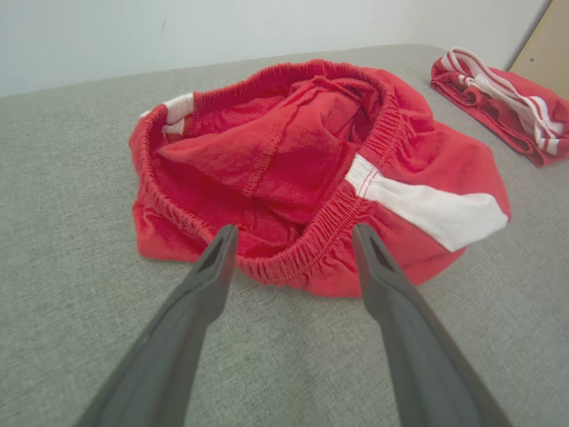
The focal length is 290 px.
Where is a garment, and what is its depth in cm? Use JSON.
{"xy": [305, 152], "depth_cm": 14.6}
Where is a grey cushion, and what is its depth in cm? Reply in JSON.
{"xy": [39, 292], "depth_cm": 13.5}
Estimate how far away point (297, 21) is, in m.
0.522
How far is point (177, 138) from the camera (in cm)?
16.8
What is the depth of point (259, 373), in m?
0.133
